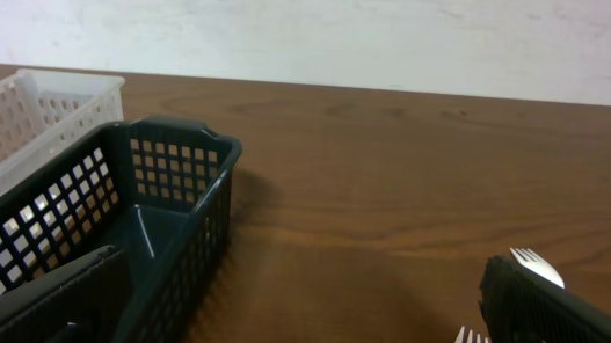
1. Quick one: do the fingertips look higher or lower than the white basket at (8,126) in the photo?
lower
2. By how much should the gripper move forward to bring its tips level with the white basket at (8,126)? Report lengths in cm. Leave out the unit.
28.4
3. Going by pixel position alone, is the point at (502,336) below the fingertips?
yes
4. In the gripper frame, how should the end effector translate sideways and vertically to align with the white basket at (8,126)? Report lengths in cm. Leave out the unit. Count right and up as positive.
[-30.6, -7.4]
